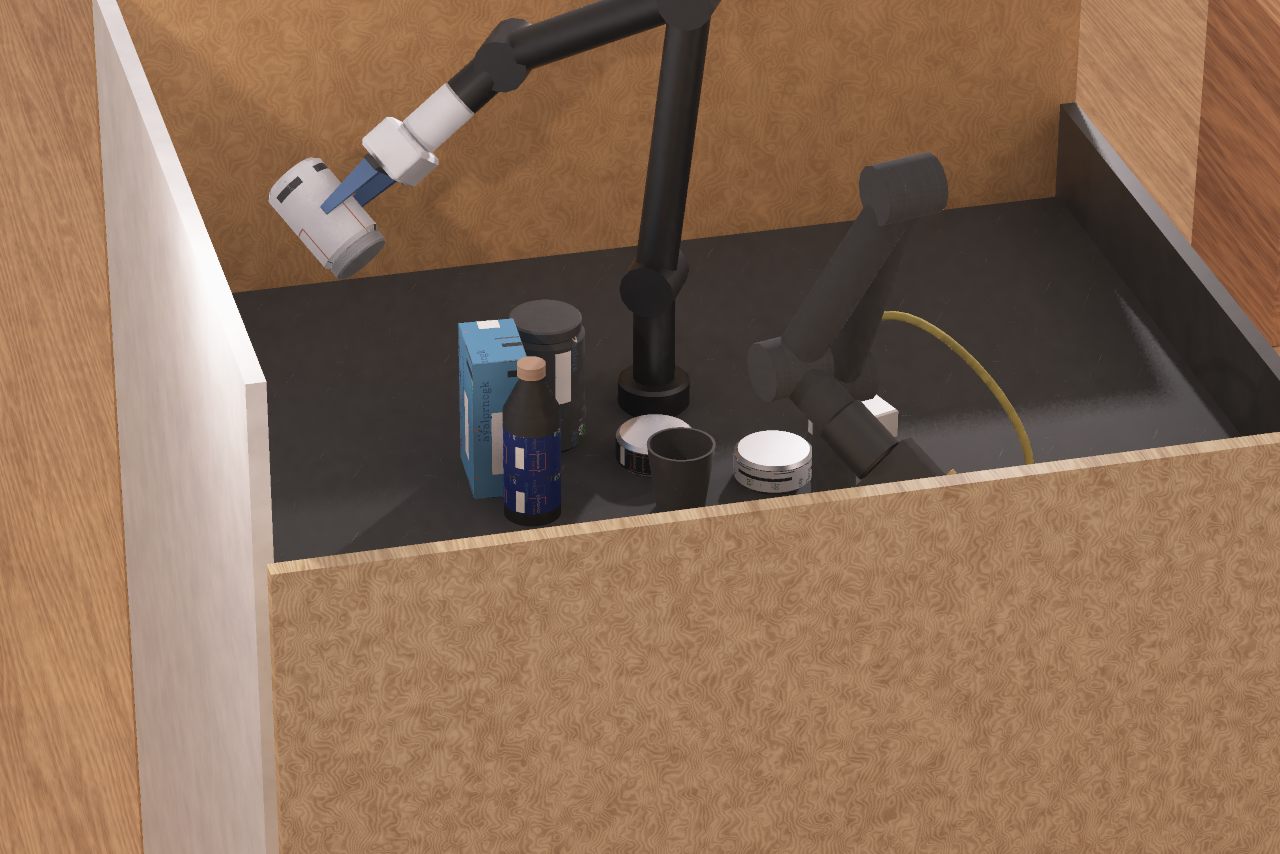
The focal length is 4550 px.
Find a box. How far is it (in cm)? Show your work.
Position in the image: (486, 399)
Opposite edges: (492, 320), (495, 496)
Apparent span = sqrt((495 - 492)^2 + (496 - 320)^2) = 176 px
Physical span: about 18.7 cm
Distance = focal length * physical span / apparent span = 4550 * 18.7 / 176 = 483.4 cm
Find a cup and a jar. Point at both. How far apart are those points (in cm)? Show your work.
Cup: pixel (680, 467), depth: about 475.1 cm
Jar: pixel (321, 231), depth: about 497.2 cm
Difference across the image: about 46.7 cm
Depth difference = 497.2 - 475.1 = 22.1 cm
Distance = sqrt(difference across the image^2 + depth difference^2) = sqrt(46.7^2 + 22.1^2) = 51.7 cm
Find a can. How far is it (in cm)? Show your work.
Position in the image: (773, 462)
Opposite edges: (734, 462), (811, 462)
Apparent span = 811 - 734 = 77 px
Physical span: about 8.2 cm
Distance = focal length * physical span / apparent span = 4550 * 8.2 / 77 = 484.5 cm
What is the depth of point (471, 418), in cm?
479.2
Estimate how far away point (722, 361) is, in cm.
509.7
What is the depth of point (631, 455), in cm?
486.2
